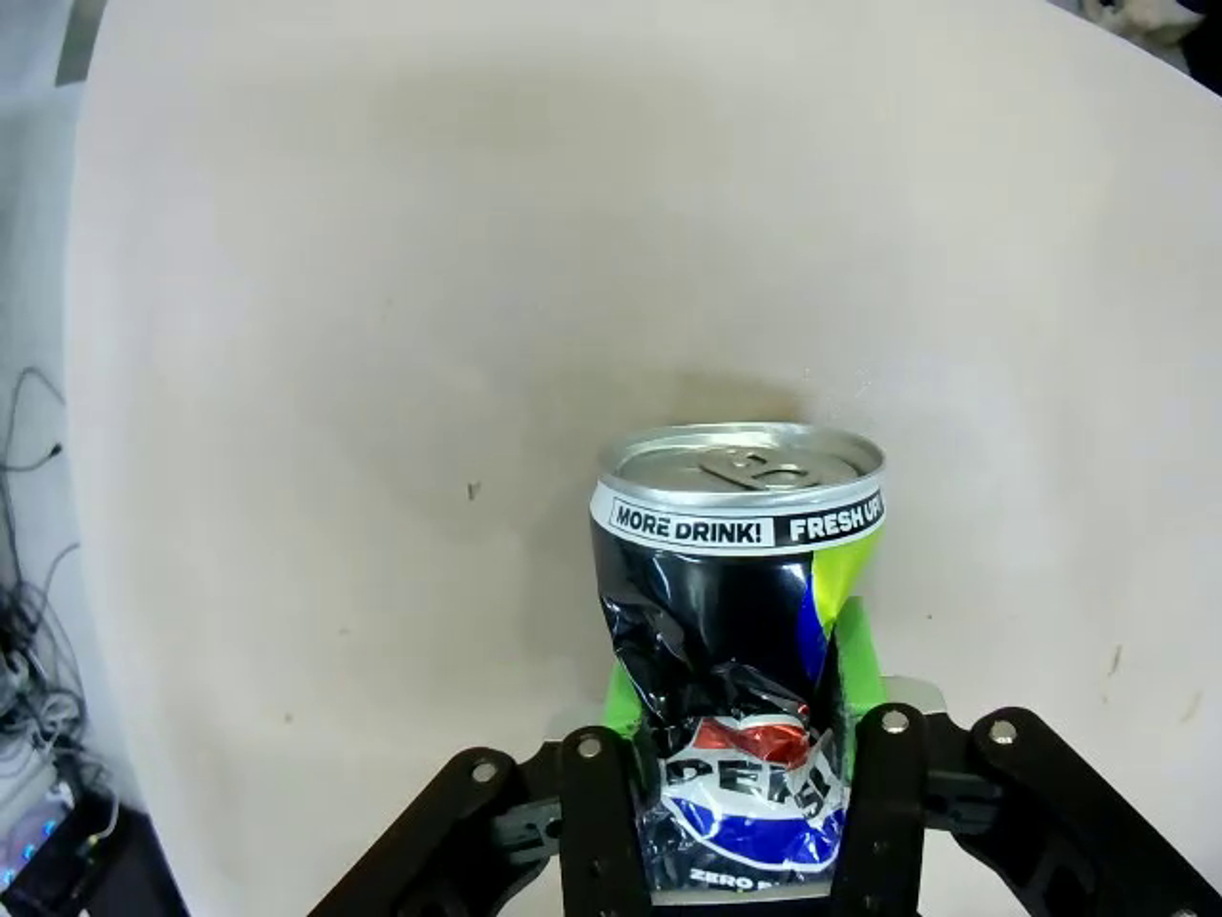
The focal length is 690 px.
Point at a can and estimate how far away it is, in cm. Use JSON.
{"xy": [736, 530], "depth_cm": 10.5}
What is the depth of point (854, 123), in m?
0.133
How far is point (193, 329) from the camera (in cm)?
15.3
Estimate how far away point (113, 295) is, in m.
0.151
